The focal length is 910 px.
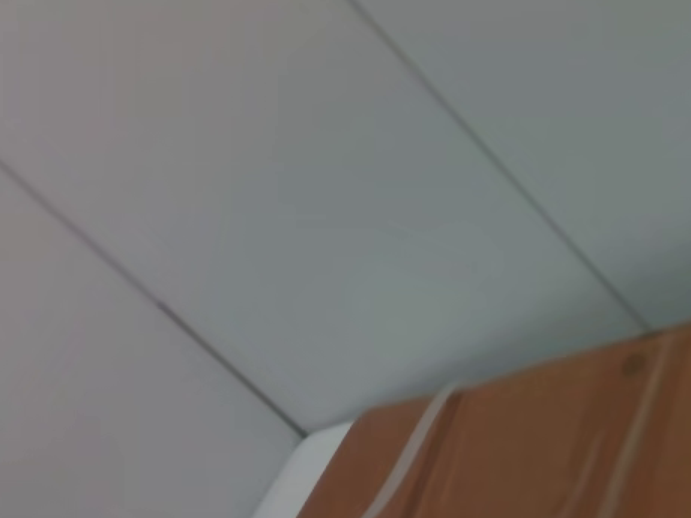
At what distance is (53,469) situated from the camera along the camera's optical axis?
2.970 feet

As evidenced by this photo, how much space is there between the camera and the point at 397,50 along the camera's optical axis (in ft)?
2.46

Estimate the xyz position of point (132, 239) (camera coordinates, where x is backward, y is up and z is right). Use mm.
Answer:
(-953, 20, -219)

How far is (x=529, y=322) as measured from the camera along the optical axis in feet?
2.81

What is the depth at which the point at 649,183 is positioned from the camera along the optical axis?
0.72m

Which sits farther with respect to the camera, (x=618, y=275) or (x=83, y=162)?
(x=83, y=162)

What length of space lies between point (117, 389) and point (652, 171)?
0.57 metres

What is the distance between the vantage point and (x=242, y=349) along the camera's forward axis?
1.00m

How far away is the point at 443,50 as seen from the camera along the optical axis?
2.409ft

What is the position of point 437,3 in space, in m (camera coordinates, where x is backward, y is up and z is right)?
(-0.714, 0.198, 0.072)

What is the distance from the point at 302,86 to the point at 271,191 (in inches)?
4.64

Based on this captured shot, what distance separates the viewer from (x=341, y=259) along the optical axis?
887 mm

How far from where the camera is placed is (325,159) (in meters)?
0.83

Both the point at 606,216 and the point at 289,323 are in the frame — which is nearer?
the point at 606,216

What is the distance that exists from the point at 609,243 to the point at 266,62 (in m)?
0.33

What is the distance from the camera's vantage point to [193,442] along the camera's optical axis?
0.99 meters

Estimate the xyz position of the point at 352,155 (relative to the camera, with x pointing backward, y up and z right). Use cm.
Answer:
(-81.6, 9.3, 0.6)

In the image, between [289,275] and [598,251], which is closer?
[598,251]

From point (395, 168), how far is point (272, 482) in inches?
16.81

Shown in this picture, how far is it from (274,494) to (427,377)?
9.19 inches

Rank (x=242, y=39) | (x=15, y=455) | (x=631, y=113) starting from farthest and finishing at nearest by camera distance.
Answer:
(x=15, y=455)
(x=242, y=39)
(x=631, y=113)

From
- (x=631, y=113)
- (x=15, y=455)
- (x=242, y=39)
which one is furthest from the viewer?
(x=15, y=455)

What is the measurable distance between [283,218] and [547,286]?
10.21 inches
